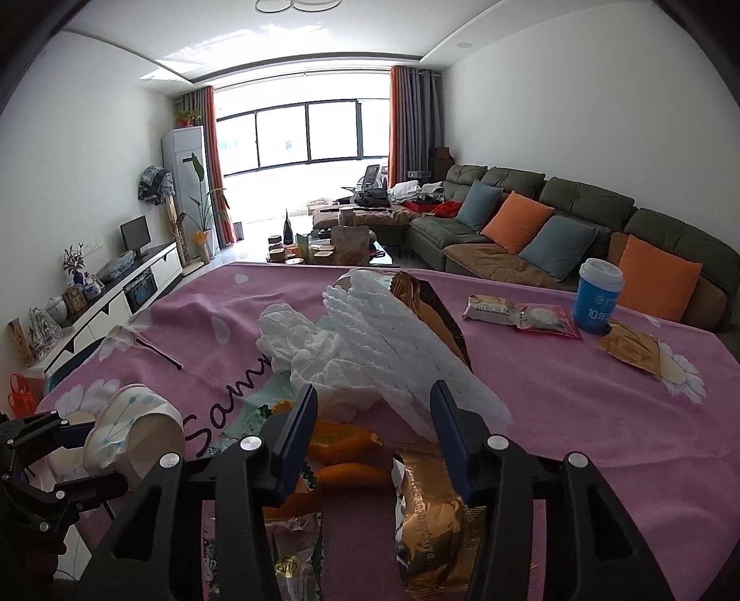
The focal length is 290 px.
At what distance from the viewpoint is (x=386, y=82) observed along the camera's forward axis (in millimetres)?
3209

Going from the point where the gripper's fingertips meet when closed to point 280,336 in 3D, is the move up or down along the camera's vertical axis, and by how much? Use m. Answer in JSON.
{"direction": "up", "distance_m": 0.023}

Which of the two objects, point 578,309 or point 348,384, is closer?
point 348,384

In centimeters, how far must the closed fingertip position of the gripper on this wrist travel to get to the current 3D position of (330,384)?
4.8

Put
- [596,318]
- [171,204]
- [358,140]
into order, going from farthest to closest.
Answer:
[358,140]
[171,204]
[596,318]

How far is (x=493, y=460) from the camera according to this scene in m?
0.068

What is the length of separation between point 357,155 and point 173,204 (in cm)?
314.2

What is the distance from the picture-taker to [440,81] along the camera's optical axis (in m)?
2.637

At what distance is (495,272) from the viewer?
1180 millimetres

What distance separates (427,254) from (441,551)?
198.9 centimetres

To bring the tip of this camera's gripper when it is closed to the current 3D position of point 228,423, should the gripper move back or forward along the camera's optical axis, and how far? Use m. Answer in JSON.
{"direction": "forward", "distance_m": 0.043}

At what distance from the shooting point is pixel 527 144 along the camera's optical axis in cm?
168.6

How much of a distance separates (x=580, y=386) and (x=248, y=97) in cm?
484.2

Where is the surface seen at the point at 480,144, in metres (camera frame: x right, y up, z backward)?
(1.085, 1.780, -2.330)

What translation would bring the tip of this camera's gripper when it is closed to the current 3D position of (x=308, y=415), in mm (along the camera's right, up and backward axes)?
(-25, 1, 29)

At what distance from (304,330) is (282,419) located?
0.133 meters

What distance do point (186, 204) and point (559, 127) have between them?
3.602 m

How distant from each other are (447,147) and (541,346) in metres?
3.641

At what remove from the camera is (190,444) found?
15.3 cm

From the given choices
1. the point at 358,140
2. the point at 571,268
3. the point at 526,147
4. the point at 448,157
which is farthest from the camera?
the point at 358,140

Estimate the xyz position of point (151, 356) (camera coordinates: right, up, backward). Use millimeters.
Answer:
(-233, -39, -231)

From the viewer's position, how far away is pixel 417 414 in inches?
4.77

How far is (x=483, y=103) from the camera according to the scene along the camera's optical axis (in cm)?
205.7

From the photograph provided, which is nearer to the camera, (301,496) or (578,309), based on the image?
(301,496)

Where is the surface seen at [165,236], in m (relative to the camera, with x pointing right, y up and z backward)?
(-2.325, 0.934, -2.459)

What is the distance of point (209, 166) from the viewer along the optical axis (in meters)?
2.687

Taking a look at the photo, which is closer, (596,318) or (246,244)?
(596,318)
